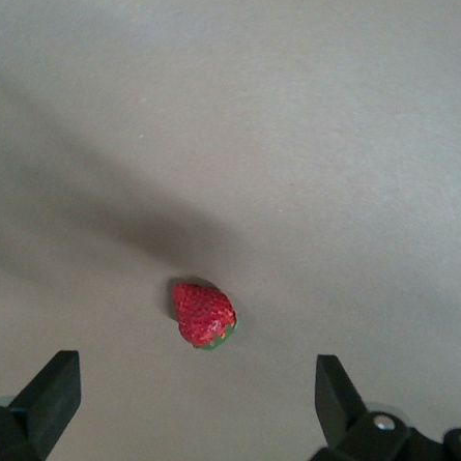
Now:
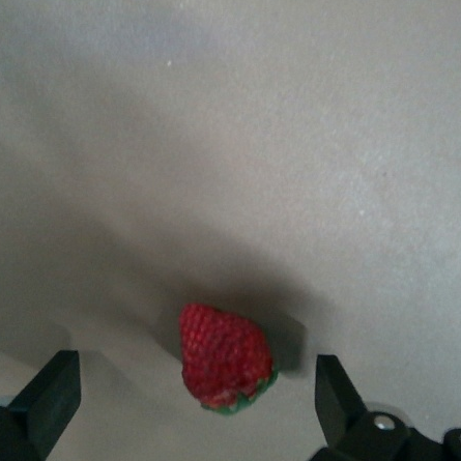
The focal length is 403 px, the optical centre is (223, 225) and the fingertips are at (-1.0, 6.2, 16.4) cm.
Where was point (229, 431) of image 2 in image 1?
[212, 359]
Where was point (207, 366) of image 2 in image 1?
[193, 322]
